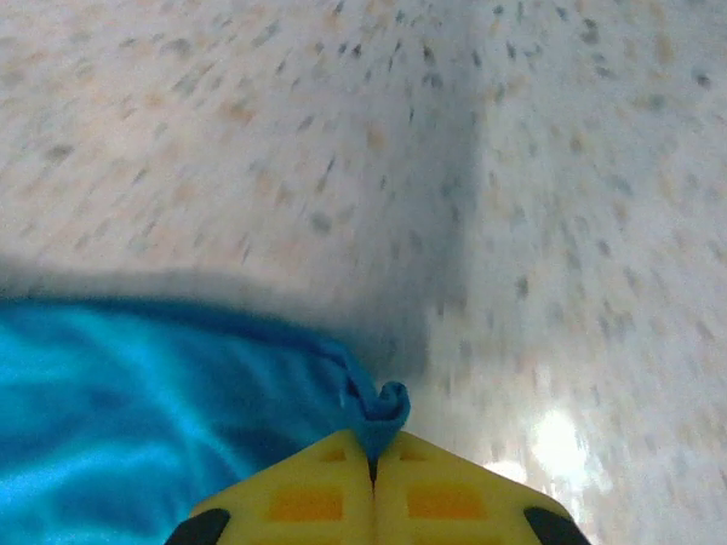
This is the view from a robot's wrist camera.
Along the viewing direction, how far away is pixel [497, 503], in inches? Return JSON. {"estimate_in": 2.5}
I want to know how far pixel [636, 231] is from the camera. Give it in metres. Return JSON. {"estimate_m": 0.094}
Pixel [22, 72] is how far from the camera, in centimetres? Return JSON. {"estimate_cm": 9.7}
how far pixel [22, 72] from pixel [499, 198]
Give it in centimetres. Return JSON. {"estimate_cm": 10.0}
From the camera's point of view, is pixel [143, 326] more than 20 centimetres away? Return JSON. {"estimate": false}
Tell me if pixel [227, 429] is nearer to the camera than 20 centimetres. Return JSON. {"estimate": true}
